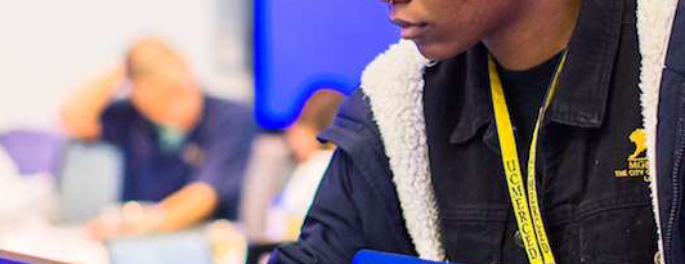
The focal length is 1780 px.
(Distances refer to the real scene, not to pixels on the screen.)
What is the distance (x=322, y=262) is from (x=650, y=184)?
0.37 metres

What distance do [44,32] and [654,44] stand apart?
5.13 m

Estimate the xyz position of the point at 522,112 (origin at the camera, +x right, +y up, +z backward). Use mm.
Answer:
(189, 20, -1882)

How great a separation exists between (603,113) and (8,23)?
5035 millimetres

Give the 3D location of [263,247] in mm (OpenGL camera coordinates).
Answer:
(-155, -227, -3477)

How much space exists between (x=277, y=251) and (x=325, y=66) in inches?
206

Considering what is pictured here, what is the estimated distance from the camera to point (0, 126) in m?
6.58

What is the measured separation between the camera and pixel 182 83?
6161 mm

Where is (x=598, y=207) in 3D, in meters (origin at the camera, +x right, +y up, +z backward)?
(0.25, -0.08, -1.78)

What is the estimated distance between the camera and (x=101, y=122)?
6.62 meters

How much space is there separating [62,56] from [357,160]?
4.90 meters

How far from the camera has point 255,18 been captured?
23.3ft

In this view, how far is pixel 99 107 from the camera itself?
6597 millimetres

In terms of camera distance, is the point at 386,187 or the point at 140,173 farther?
the point at 140,173

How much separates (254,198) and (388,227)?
3.80 m

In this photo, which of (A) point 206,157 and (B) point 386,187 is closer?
(B) point 386,187

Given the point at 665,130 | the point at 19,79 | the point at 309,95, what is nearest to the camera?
the point at 665,130

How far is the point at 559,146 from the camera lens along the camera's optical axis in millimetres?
1835

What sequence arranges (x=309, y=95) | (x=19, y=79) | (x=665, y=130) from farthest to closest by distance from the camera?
(x=19, y=79)
(x=309, y=95)
(x=665, y=130)

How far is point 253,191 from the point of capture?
226 inches

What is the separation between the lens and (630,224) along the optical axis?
1.76 meters

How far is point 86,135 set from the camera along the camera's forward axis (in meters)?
6.61
